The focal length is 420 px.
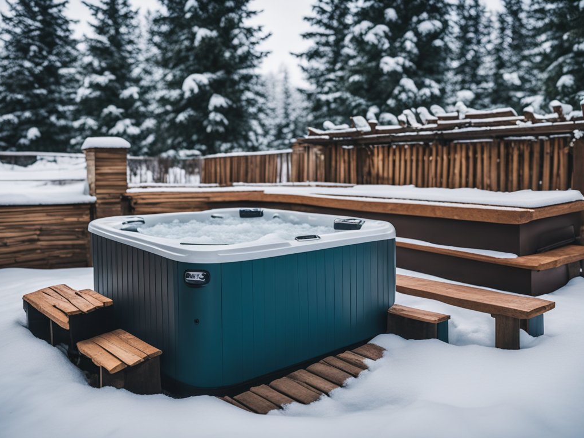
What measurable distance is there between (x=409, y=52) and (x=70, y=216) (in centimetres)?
992

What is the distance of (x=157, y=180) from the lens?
31.7 feet

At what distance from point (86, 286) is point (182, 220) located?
1293mm

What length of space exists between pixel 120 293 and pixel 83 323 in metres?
0.32

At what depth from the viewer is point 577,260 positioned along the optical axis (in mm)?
4229

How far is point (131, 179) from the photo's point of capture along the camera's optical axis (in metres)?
9.37

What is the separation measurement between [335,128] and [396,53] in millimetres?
5980

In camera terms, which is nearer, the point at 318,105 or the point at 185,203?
the point at 185,203

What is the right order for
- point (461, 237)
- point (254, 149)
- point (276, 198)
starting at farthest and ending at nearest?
point (254, 149) > point (276, 198) > point (461, 237)

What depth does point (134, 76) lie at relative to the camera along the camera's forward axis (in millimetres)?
16162

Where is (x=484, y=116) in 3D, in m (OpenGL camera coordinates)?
(2.43, 1.29, -5.34)

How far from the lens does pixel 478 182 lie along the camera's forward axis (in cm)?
560

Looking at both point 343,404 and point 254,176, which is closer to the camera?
point 343,404

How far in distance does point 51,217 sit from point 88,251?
667 mm

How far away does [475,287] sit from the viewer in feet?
11.6

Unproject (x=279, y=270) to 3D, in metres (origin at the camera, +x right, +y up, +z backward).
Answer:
(-0.08, -0.32, -2.56)

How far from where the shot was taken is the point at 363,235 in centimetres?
303

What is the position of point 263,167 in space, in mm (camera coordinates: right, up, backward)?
(-611, 1096, -8939)

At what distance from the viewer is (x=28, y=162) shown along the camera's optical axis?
10.9 m

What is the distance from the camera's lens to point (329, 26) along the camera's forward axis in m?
14.8

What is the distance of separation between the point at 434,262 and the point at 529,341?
166 centimetres

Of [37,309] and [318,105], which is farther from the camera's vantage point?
[318,105]

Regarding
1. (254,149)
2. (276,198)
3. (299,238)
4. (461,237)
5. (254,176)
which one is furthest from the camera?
(254,149)
